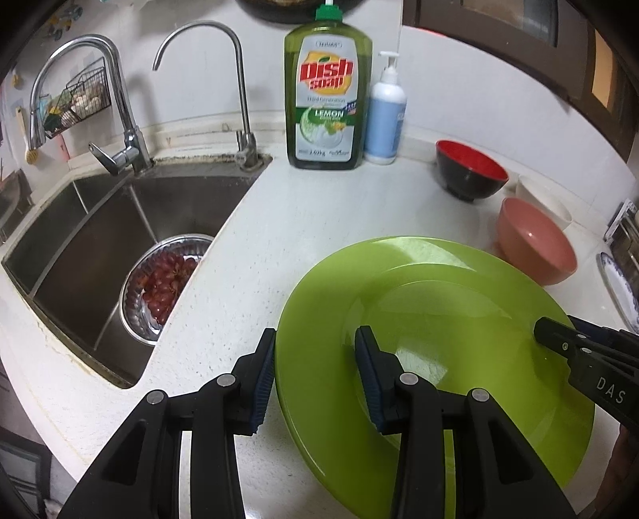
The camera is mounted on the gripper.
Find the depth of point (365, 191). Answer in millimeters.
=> 305 mm.
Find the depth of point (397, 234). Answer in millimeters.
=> 252 mm.
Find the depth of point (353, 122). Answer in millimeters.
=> 277 mm.
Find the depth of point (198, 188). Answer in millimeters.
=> 388 mm.
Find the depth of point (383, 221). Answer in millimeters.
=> 266 mm.
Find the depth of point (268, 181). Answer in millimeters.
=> 317 mm.
